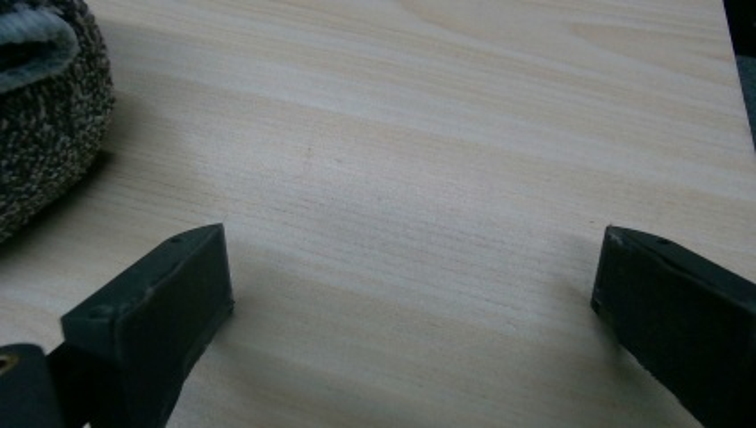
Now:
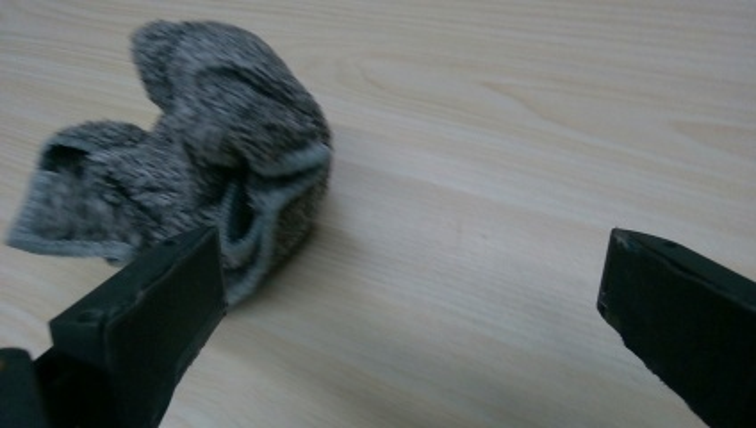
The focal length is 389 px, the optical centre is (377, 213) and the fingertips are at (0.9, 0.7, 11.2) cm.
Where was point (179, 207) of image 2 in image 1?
out of view
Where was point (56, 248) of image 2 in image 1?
out of view
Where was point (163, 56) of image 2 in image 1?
out of view
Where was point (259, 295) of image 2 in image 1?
[17, 253]
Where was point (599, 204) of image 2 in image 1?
[484, 117]
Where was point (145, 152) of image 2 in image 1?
out of view
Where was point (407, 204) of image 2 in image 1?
[243, 125]
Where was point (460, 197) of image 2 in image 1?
[314, 114]
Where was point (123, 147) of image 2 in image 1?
out of view
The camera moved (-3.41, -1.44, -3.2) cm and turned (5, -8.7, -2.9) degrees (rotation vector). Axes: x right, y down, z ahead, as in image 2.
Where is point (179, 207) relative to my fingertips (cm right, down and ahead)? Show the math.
Same point in image 1: out of view, so can't triangulate
Depth by eye ≈ 12.1 cm
Right of the camera = (x - centre x) · depth / focal length = (179 - 377) · 12.1 / 389 = -6.2 cm
Down from the camera = (y - centre y) · depth / focal length = (207 - 213) · 12.1 / 389 = -0.2 cm
From the fingertips = (right, down, depth) - fingertips = (-6.2, -0.2, 12.1) - (0.9, 0.7, 11.2) = (-7.1, -0.9, 0.9) cm
Is that point where the fingertips would close? no
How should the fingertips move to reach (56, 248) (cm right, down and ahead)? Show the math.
Same point in image 1: out of view, so can't triangulate
Depth by eye ≈ 12.0 cm
Right of the camera = (x - centre x) · depth / focal length = (56 - 377) · 12.0 / 389 = -9.9 cm
Down from the camera = (y - centre y) · depth / focal length = (248 - 213) · 12.0 / 389 = 1.1 cm
From the fingertips = (right, down, depth) - fingertips = (-9.9, 1.1, 12.0) - (0.9, 0.7, 11.2) = (-10.8, 0.4, 0.8) cm
Is that point where the fingertips would close? no
